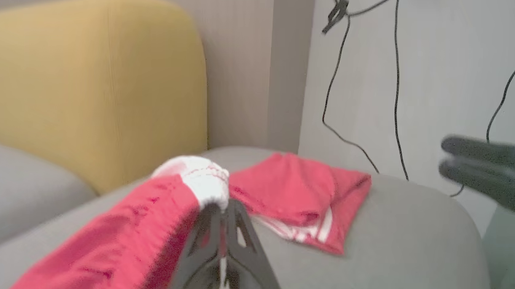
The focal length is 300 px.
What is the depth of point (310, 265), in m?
0.31
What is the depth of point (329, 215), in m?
0.36
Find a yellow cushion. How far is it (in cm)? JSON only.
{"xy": [71, 80], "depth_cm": 58.8}
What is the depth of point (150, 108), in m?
0.62
